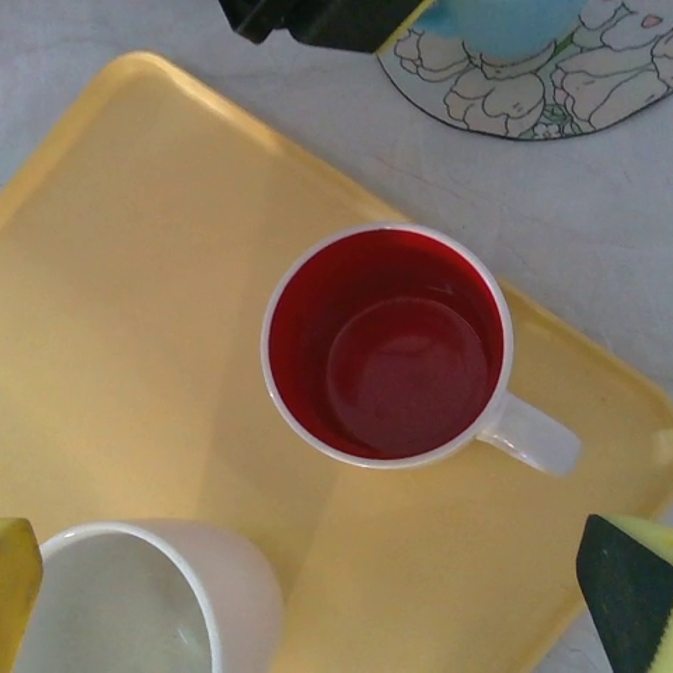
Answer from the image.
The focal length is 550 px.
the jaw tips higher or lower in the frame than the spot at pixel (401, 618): higher
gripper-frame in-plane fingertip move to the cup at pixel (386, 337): right by 3.8 cm, down by 4.1 cm
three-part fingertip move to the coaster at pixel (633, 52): right by 16.0 cm, up by 8.0 cm, forward by 23.4 cm
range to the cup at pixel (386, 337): 25.9 cm
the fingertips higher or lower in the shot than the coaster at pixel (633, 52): lower
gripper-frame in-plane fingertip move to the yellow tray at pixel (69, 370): left by 13.4 cm, down by 8.2 cm
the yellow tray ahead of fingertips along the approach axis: 20.4 cm
